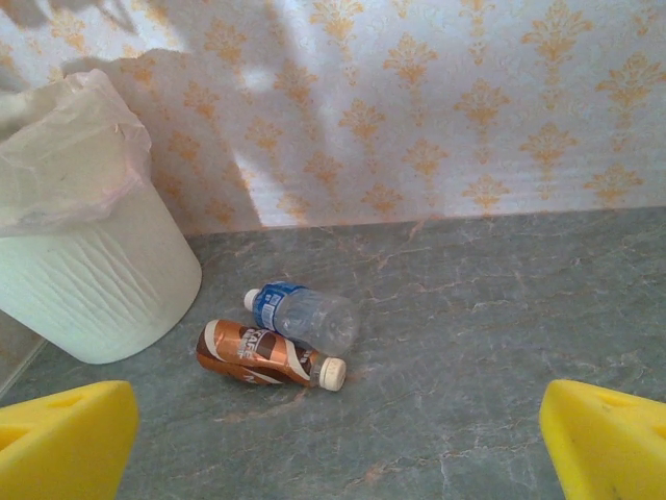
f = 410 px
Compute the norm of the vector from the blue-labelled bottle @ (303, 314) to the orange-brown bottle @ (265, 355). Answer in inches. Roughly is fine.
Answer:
2
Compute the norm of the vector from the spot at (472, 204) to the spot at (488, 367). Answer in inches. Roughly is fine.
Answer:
9
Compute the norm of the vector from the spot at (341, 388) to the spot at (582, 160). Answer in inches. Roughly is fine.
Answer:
15
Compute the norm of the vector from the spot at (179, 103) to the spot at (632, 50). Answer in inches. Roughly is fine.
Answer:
21
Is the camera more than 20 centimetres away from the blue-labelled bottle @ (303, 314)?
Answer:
yes
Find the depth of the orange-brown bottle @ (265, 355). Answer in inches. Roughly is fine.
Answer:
17
